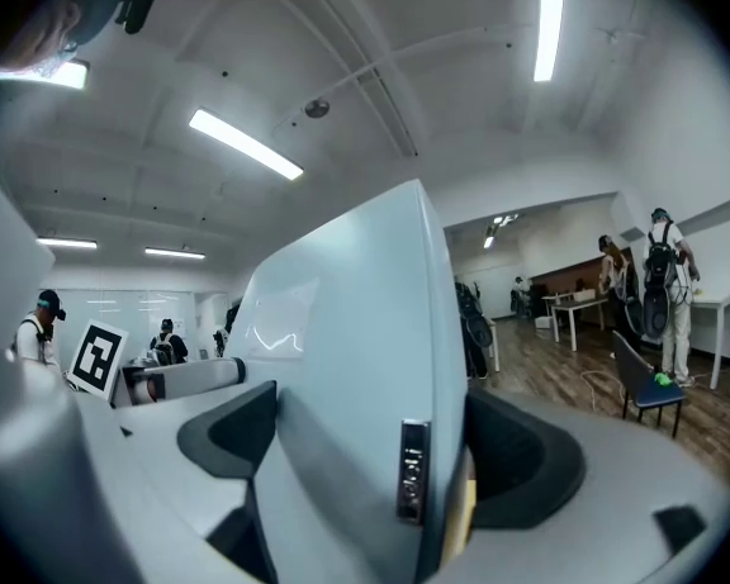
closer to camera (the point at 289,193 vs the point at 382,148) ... The point at 382,148.
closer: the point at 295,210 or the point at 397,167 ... The point at 397,167.
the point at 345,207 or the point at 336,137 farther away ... The point at 345,207.
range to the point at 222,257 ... 4.8 metres.
